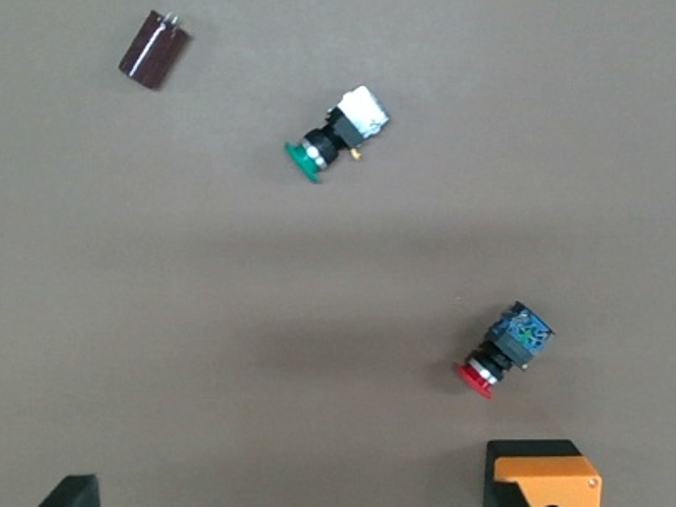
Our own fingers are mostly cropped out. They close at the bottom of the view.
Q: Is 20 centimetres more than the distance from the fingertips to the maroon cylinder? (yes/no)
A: No
